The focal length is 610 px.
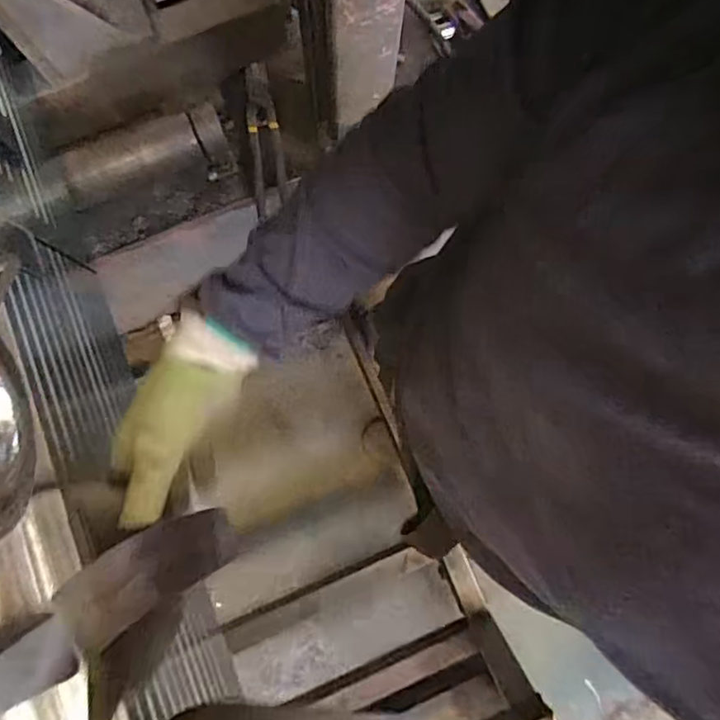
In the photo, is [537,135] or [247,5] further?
[247,5]

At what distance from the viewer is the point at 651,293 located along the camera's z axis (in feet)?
0.685

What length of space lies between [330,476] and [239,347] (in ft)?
3.329

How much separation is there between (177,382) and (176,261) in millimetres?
658

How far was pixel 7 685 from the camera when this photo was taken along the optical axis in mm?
462

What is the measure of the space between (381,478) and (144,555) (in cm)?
104.5

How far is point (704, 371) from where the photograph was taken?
201mm

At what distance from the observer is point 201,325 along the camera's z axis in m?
0.450

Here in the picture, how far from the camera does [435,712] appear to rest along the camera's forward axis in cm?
130.1

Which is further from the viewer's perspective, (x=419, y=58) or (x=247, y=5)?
(x=419, y=58)

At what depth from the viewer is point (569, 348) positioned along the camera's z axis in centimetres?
24.6

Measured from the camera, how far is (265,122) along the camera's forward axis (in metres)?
0.992

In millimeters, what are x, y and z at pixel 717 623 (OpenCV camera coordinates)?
(123, 88, 232)

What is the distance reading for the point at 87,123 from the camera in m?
0.917

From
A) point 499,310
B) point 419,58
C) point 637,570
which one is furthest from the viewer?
point 419,58

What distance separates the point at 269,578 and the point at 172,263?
718mm

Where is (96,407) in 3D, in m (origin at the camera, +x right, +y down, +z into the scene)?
(-0.279, 0.045, 0.654)

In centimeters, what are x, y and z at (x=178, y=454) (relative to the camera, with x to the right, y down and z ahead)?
(-13.1, 6.4, 45.1)

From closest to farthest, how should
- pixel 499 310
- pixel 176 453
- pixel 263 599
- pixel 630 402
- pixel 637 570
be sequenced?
pixel 630 402, pixel 637 570, pixel 499 310, pixel 176 453, pixel 263 599

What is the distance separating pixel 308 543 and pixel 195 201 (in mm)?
811

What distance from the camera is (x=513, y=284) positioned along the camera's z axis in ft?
0.909

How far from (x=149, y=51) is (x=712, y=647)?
89.7 centimetres

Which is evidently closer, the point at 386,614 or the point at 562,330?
the point at 562,330
